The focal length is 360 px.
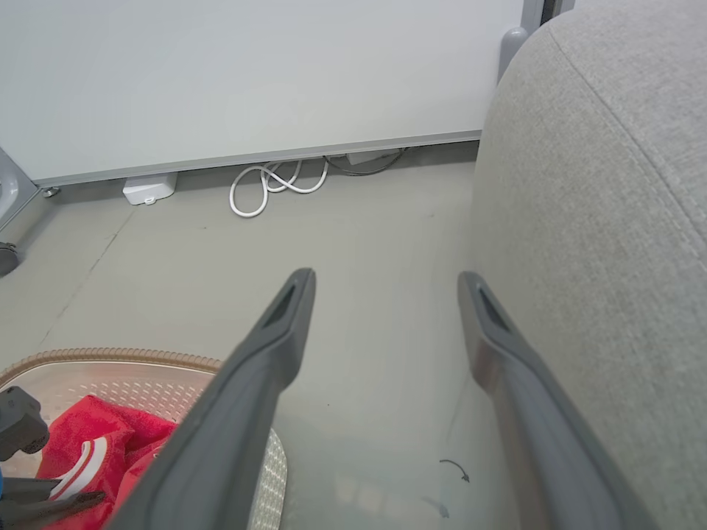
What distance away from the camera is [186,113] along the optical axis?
0.629 metres

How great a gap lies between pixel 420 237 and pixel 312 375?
0.275 meters

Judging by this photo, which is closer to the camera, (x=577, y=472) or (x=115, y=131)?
(x=577, y=472)

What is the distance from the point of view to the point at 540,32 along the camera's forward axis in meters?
0.276

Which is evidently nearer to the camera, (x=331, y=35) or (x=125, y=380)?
(x=125, y=380)

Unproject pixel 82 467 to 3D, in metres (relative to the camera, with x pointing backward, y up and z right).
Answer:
(-0.323, -0.175, -0.234)

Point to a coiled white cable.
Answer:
[274, 183]

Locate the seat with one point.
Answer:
(657, 221)

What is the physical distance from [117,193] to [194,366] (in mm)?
662

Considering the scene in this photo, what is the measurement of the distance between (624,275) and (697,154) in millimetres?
56

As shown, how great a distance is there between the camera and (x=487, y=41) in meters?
0.510

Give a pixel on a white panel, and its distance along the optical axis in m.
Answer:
(215, 73), 0.575 m

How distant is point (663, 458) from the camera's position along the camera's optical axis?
10.0 cm

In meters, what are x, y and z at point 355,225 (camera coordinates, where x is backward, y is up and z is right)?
(-0.627, 0.069, 0.004)

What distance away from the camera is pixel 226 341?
20.39 inches

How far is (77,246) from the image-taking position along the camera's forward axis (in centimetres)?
71.8

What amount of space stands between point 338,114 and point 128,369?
478 mm

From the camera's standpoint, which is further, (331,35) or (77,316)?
(77,316)

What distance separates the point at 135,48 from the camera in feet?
1.814

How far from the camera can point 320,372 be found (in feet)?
1.515
